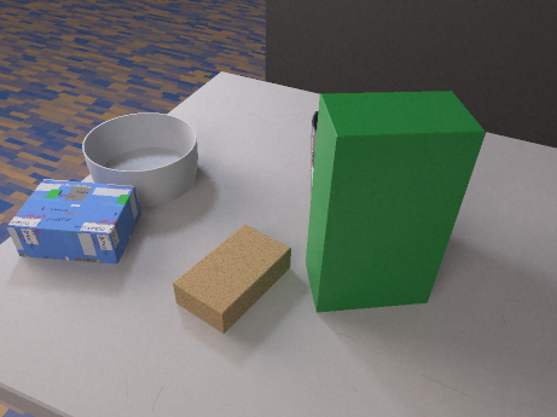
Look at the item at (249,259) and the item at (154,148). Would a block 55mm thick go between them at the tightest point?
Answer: Yes
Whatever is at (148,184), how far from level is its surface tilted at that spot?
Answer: Approximately 87°
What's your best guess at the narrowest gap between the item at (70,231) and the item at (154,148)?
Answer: Approximately 5mm
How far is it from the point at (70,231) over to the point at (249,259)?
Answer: Approximately 152mm
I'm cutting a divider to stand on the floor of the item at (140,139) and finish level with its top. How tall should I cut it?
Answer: Approximately 42mm
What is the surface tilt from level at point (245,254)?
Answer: Approximately 0°
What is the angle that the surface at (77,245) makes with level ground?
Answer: Approximately 90°
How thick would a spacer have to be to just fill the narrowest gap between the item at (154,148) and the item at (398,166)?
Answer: Approximately 153mm
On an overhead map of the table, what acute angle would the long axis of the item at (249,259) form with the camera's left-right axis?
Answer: Approximately 54°
